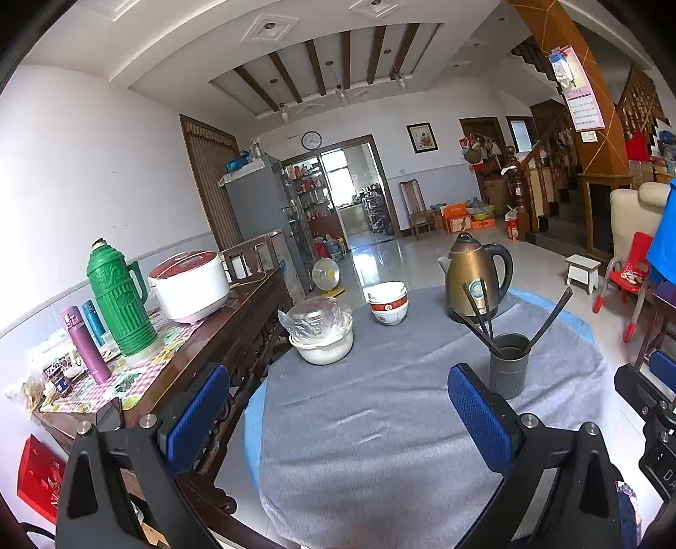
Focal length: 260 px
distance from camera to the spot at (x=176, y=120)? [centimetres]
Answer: 203.1 cm
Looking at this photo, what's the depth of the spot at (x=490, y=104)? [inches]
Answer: 149.8 in
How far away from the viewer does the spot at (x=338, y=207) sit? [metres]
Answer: 4.807 m
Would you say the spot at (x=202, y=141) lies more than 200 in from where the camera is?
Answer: No
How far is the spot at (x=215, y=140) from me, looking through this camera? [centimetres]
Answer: 290.3 cm
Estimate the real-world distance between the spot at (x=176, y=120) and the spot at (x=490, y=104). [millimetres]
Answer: 5396 mm
